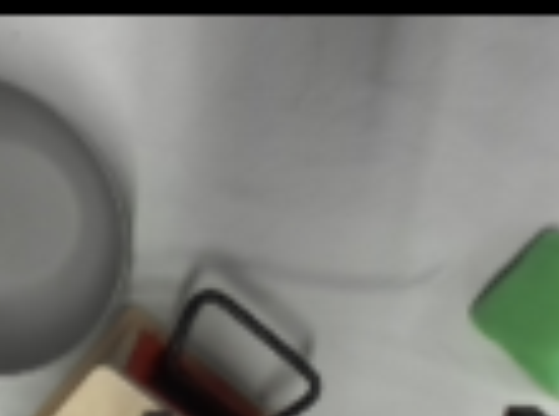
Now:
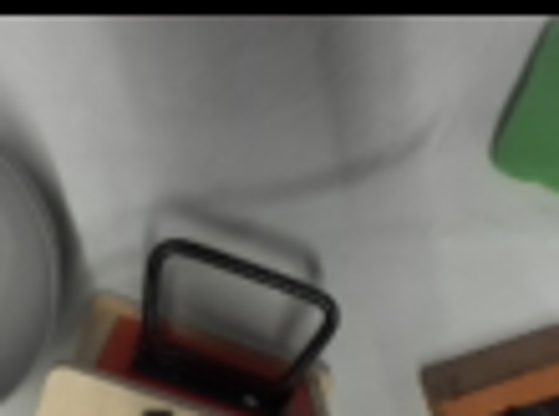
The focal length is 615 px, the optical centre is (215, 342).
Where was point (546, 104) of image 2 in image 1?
[522, 290]
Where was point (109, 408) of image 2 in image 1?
[131, 410]
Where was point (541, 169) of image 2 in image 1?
[503, 336]
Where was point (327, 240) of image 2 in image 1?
[327, 329]
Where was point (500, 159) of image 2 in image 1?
[476, 316]
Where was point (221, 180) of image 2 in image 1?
[263, 253]
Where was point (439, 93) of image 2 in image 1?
[449, 251]
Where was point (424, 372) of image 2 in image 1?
out of view
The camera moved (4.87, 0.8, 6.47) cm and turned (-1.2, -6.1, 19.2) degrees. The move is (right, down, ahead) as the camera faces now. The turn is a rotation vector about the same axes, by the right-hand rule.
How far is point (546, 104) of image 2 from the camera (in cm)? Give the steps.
Match in image 1: (522, 290)
Lens distortion: small
Corrected for the turn = (522, 290) rotated by (1.2, 6.1, -19.2) degrees = (569, 158)
Shift in y = 158 − 104 = 54 px
Pixels from centre = 158 − 342 = -184 px
Depth = (focal length × move down − pixels from centre × move ahead) / shift = (615 × 0.8 − (-184) × 6.47) / 54 = (492 − (-1190.48)) / 54 = 1682.48 / 54 = 31.2 cm
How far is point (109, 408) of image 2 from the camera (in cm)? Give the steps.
Match in image 1: (131, 410)
Lens distortion: small
Corrected for the turn = (131, 410) rotated by (1.2, 6.1, -19.2) degrees = (220, 410)
Shift in x = 220 − 109 = 111 px
Pixels from centre = 220 − 215 = 5 px
Depth = (focal length × move right − pixels from centre × move ahead) / shift = (615 × 4.87 − 5 × 6.47) / 111 = (2995.05 − 32.35) / 111 = 2962.7 / 111 = 26.7 cm
